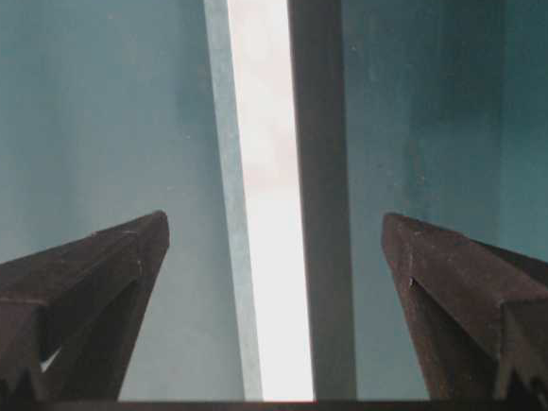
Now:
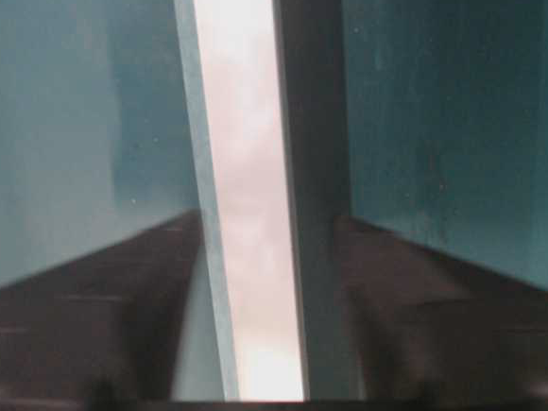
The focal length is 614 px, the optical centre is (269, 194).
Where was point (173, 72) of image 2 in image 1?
[204, 82]
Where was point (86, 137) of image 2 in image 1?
[131, 135]
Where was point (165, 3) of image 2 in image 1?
[199, 26]
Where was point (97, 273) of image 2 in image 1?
on the gripper
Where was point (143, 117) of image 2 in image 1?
[178, 119]
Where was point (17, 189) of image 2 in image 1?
[72, 178]
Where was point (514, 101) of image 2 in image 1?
[483, 107]
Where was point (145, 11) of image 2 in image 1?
[183, 33]
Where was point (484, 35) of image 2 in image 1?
[457, 53]
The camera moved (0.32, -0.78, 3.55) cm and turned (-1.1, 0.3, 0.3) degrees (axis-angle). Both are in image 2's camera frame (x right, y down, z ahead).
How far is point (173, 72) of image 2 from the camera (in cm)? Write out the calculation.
In image 1: (204, 82)
Lens distortion: small
With the camera's turn undone = (204, 82) rotated by (1.1, -0.3, -0.3) degrees = (200, 70)
Disparity in x = 200 - 173 = 27 px
Pixels from centre = 200 - 269 = -69 px
Depth = (focal length · move right - pixels from centre · move ahead) / disparity = (614 · 0.32 - (-69) · 3.55) / 27 = (196.48 - (-244.95)) / 27 = 441.43 / 27 = 16.3 cm
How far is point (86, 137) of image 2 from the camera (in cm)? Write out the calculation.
In image 1: (131, 135)
Lens distortion: small
With the camera's turn undone = (131, 135) rotated by (1.1, -0.3, -0.3) degrees = (127, 124)
Disparity in x = 127 - 86 = 41 px
Pixels from centre = 127 - 269 = -142 px
Depth = (focal length · move right - pixels from centre · move ahead) / disparity = (614 · 0.32 - (-142) · 3.55) / 41 = (196.48 - (-504.1)) / 41 = 700.58 / 41 = 17.1 cm
